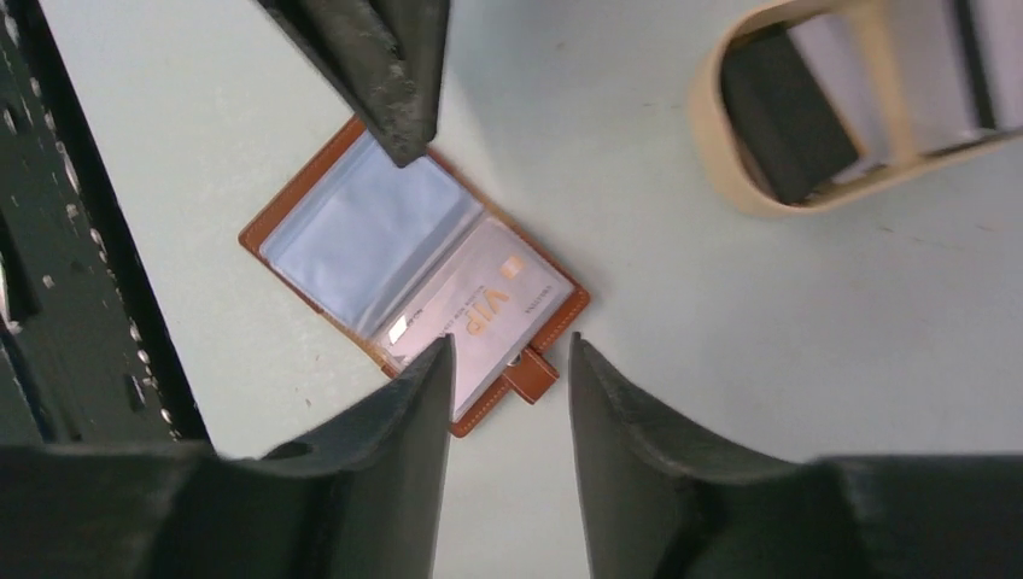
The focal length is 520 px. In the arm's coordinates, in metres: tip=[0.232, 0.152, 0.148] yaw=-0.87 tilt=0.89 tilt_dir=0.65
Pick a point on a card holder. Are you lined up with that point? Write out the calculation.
Card holder: pixel (356, 280)
Spot straight below the gripper: (496, 323)
Offset right in the picture ≈ -0.073 m
Offset up in the picture ≈ 0.021 m
Picture right, in the arm's axes = (cos(yaw), sin(yaw)) = (cos(-0.87), sin(-0.87)) = (0.645, -0.764)
Picture up, in the arm's axes = (-sin(yaw), cos(yaw)) = (0.764, 0.645)
Move = offset right × picture right + offset up × picture up = -0.073 × (0.645, -0.764) + 0.021 × (0.764, 0.645) = (-0.031, 0.069) m
Goal = tip + move = (0.232, 0.152) + (-0.031, 0.069) = (0.201, 0.221) m
Length of the move = √((-0.031)² + 0.069²) = 0.076 m
Lined up (within 0.02 m)? 0.076 ≥ 0.02, so no
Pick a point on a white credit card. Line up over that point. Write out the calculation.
White credit card: pixel (495, 292)
Spot straight below the gripper: (496, 323)
Offset right in the picture ≈ 0.000 m
Offset up in the picture ≈ 0.016 m
Picture right, in the arm's axes = (cos(yaw), sin(yaw)) = (cos(-0.87), sin(-0.87)) = (0.645, -0.764)
Picture up, in the arm's axes = (-sin(yaw), cos(yaw)) = (0.764, 0.645)
Move = offset right × picture right + offset up × picture up = 0.000 × (0.645, -0.764) + 0.016 × (0.764, 0.645) = (0.012, 0.010) m
Goal = tip + move = (0.232, 0.152) + (0.012, 0.010) = (0.244, 0.162) m
Length of the move = √(0.012² + 0.010²) = 0.016 m
Lined up to begin with (within 0.02 m)? 0.016 < 0.02, so yes
